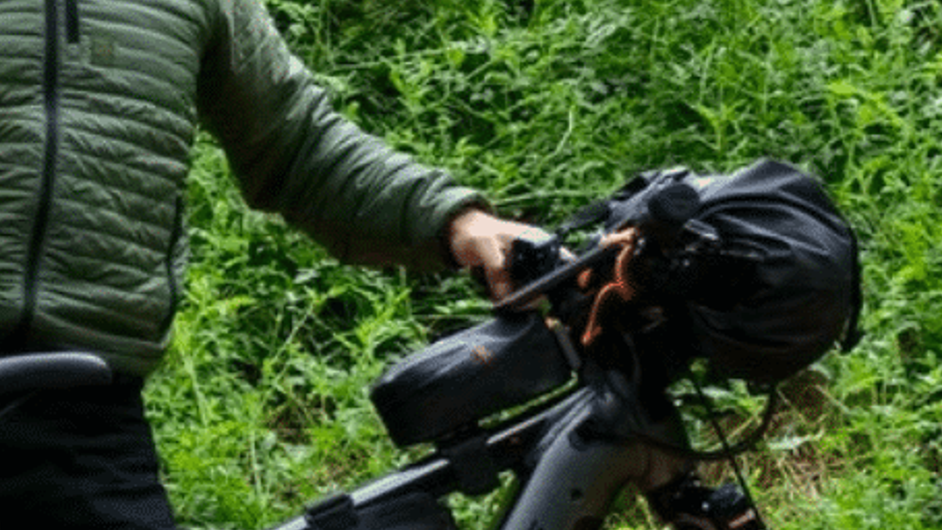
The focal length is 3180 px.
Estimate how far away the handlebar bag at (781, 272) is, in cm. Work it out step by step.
Edge pixels: (765, 157), (765, 386)
Physical size ≈ 24.6 cm
Apparent size = 386 - 157 = 229 px
Distance = focal length × physical size / apparent size = 3180 × 24.6 / 229 = 341.6 cm
